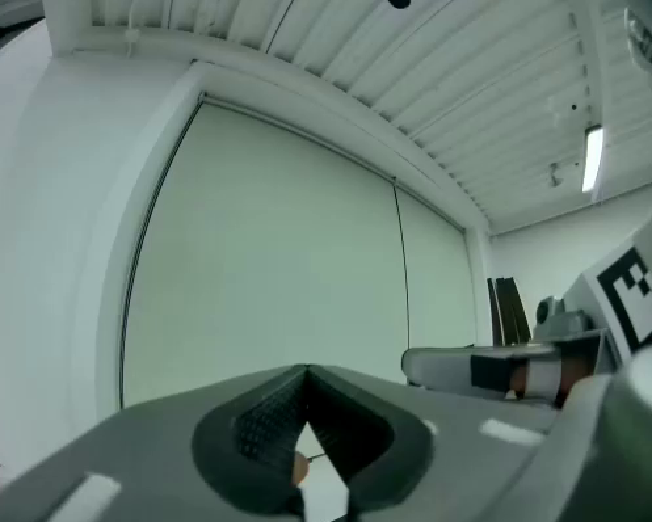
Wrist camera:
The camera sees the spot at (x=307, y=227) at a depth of 105.9 centimetres.
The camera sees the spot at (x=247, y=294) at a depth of 79.1 centimetres.
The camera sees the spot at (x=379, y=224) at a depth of 141.9 centimetres.
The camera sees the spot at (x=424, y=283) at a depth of 154.6 centimetres.
